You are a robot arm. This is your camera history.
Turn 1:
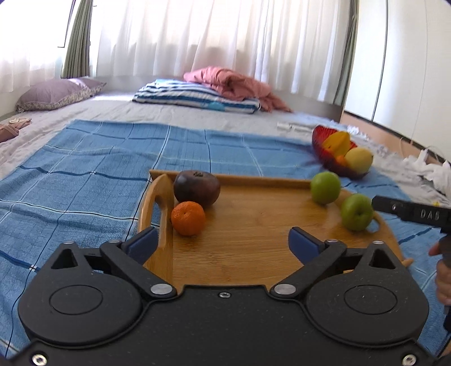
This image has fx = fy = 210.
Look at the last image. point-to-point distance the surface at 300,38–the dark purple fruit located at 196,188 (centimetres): 175
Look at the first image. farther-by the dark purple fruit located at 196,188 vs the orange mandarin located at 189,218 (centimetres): 4
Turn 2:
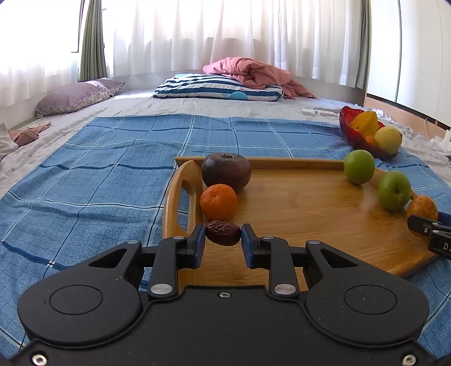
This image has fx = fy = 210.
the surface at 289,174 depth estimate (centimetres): 32
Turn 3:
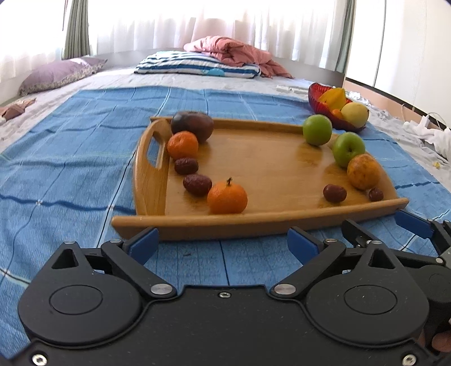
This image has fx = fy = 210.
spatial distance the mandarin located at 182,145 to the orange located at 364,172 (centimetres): 24
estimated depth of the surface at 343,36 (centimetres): 136
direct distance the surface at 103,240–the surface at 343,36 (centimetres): 216
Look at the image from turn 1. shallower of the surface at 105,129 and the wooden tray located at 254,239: wooden tray located at 254,239
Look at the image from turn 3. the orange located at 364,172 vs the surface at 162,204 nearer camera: surface at 162,204
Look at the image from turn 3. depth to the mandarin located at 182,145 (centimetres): 25
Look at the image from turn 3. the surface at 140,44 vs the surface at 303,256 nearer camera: surface at 303,256
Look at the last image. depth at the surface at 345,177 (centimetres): 28
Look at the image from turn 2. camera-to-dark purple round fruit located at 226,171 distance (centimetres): 25
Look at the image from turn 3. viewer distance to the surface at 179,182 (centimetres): 23
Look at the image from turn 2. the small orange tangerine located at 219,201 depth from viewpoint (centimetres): 21
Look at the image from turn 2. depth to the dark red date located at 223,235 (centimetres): 14
